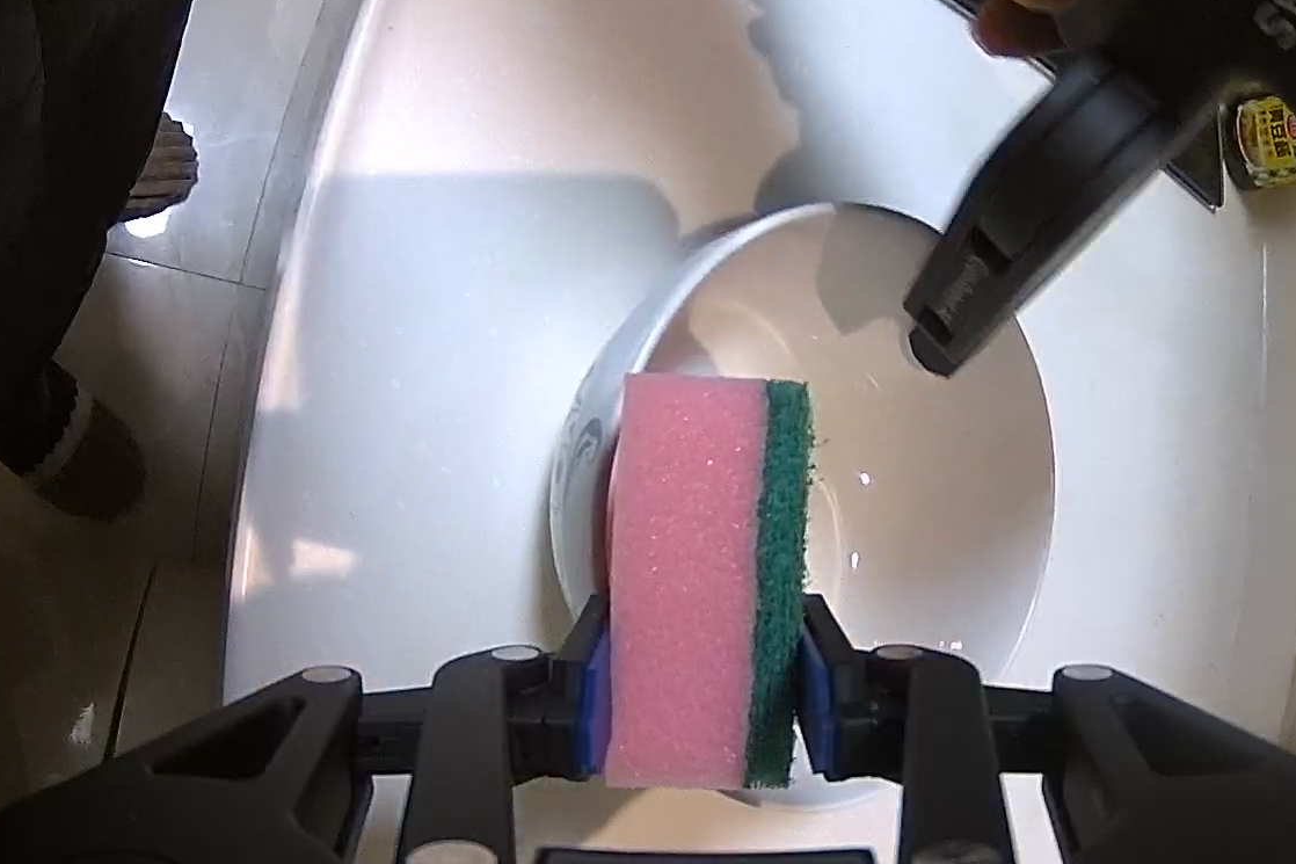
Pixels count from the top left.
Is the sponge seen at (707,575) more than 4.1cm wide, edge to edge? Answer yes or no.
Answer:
No
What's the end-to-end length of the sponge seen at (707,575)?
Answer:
6.2cm
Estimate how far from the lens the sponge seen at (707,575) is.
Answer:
12.5cm
